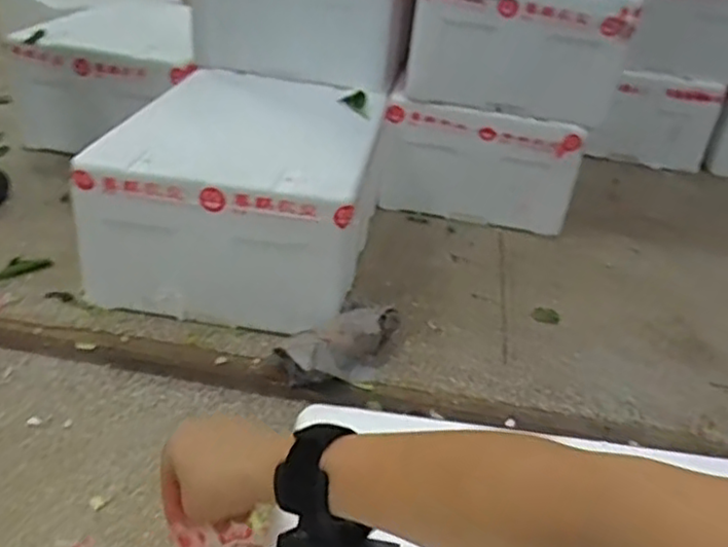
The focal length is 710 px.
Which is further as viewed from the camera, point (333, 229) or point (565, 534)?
point (333, 229)

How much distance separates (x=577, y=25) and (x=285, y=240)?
2.510ft

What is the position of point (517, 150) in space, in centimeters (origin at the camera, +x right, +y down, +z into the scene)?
(33.0, -26.4, 151.6)

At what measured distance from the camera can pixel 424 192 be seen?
1630mm

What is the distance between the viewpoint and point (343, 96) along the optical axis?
4.622 feet

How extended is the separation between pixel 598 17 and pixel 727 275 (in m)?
0.592

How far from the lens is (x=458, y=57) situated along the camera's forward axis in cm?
155.8

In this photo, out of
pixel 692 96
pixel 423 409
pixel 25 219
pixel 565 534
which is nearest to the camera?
pixel 565 534

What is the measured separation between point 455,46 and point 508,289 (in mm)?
554

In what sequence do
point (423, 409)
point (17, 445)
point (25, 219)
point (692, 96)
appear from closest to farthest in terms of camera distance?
1. point (17, 445)
2. point (423, 409)
3. point (25, 219)
4. point (692, 96)

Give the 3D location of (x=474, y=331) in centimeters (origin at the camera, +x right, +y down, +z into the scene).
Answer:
(19.3, 10.1, 123.2)

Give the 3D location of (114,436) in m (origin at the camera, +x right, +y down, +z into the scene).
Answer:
(-0.328, 0.214, 0.927)

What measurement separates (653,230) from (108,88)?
1.311 m

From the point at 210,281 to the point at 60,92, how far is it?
2.790 ft

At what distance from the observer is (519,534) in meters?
0.317

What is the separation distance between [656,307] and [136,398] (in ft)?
3.165

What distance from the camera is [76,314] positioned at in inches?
45.53

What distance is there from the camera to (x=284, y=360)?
1.075 m

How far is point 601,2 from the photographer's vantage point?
4.350 feet

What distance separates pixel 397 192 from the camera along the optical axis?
1634 millimetres

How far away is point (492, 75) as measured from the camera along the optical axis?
160.0cm

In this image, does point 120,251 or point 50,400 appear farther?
point 120,251

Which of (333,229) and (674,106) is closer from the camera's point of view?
(333,229)
